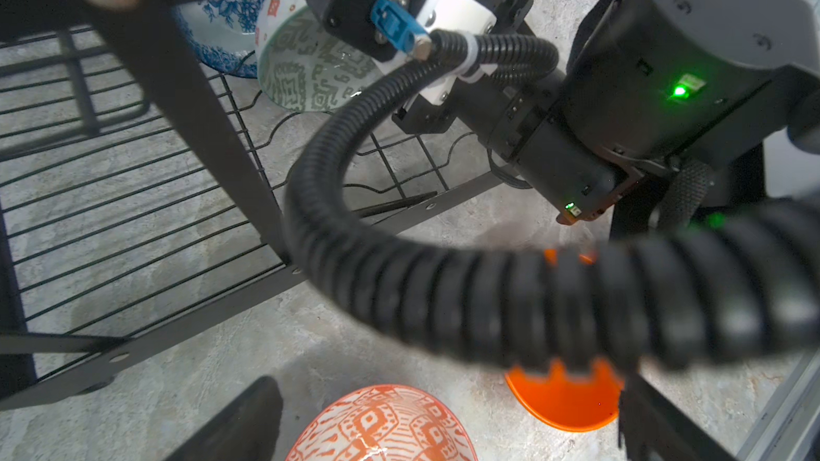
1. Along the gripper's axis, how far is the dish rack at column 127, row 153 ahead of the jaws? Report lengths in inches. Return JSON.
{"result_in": 7.9}
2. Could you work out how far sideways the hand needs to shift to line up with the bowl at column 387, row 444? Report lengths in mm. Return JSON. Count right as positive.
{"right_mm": -41}
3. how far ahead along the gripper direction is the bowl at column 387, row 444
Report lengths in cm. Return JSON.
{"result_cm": 8.0}
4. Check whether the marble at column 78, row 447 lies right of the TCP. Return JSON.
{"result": false}
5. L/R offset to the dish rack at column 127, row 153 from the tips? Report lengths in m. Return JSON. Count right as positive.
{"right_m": -0.250}
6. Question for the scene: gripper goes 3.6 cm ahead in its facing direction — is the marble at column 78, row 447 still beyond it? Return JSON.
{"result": true}
